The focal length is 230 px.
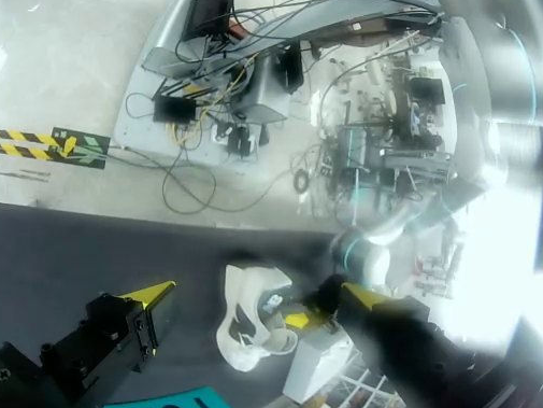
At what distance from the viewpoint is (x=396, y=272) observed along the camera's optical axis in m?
1.800

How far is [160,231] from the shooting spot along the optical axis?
12.65 inches

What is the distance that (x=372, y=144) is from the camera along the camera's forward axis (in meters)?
2.035

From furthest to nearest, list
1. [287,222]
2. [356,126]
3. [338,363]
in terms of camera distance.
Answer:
[356,126] → [287,222] → [338,363]

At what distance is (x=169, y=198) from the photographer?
41.39 inches

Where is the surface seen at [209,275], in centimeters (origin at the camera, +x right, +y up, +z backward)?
(-11.4, -13.1, -39.4)

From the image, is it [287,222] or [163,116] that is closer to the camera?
[163,116]

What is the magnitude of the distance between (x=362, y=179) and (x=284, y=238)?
224.6 cm

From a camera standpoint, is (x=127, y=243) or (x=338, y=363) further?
(x=338, y=363)

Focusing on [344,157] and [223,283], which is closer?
[223,283]

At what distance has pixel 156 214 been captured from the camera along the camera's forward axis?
101.0cm

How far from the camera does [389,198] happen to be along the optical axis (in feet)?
10.142

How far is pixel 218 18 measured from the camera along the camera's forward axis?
60.8 centimetres

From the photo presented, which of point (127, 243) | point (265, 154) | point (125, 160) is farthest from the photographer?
point (265, 154)

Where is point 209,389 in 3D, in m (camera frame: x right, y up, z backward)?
(-0.145, -0.451, -0.401)

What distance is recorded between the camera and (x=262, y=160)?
4.878 feet

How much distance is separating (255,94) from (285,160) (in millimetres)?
701

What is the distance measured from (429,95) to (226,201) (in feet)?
8.861

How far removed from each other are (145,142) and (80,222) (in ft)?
2.440

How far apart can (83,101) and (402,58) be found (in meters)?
5.128

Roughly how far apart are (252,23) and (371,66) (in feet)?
4.436

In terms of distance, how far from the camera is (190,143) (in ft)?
3.275

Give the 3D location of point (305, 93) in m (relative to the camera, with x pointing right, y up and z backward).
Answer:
(0.302, 0.949, -1.770)
